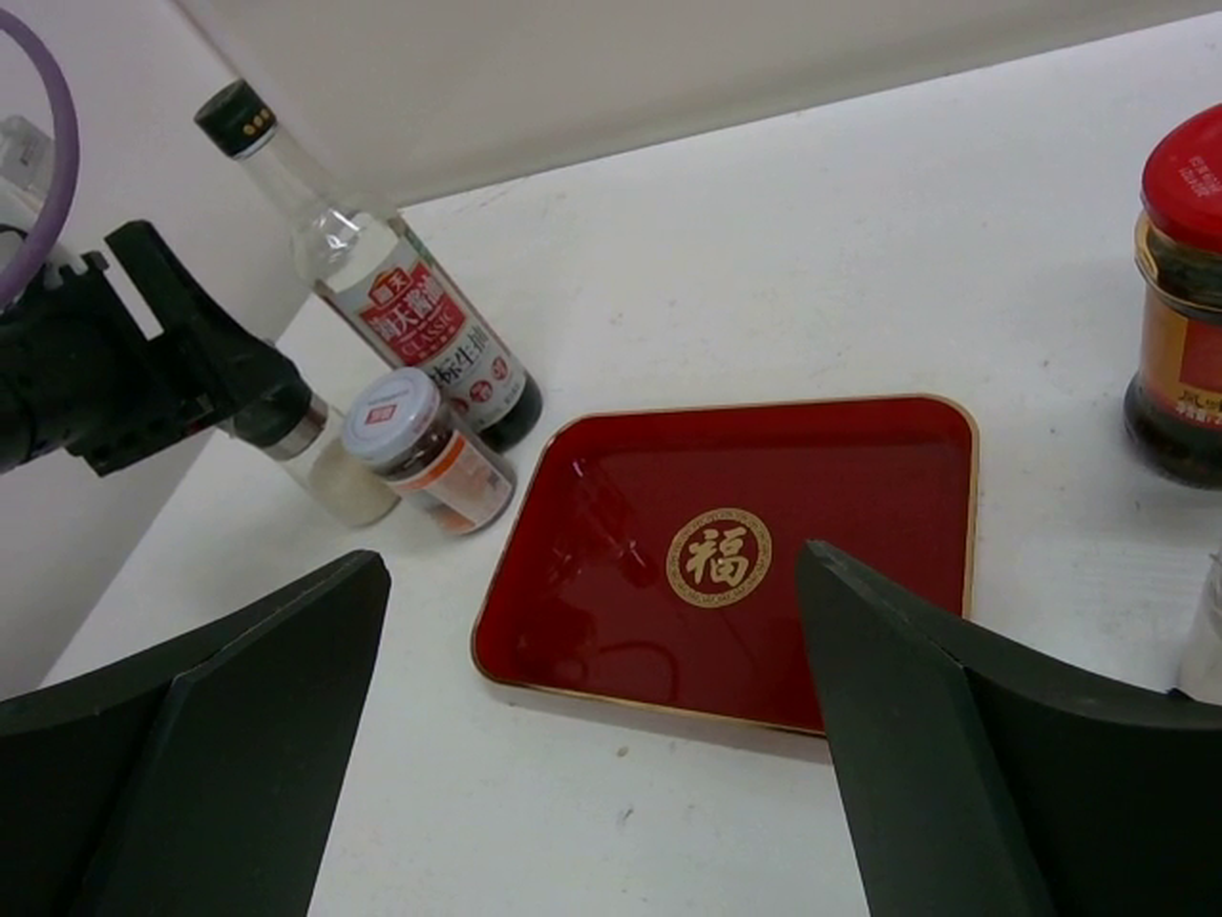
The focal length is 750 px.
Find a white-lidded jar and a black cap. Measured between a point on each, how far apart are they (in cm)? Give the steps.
White-lidded jar: pixel (405, 434), depth: about 40.6 cm
Black cap: pixel (235, 119), depth: about 34.7 cm
Offset across the image: about 15.9 cm
Depth offset = 40.6 - 34.7 = 5.9 cm
Straight-line distance = sqrt(offset across the image^2 + depth offset^2) = sqrt(15.9^2 + 5.9^2) = 17.0 cm
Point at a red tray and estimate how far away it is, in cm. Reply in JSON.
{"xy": [642, 587], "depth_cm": 38.9}
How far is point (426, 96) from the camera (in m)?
0.74
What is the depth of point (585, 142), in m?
0.72
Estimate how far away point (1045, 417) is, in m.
0.34
